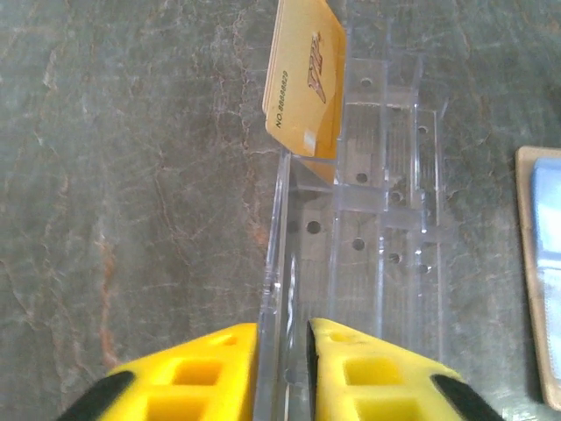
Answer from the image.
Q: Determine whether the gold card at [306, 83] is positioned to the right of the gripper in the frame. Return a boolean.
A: true
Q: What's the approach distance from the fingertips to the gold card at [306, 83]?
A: about 8 centimetres
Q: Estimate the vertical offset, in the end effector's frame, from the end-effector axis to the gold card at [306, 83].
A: up by 6 centimetres
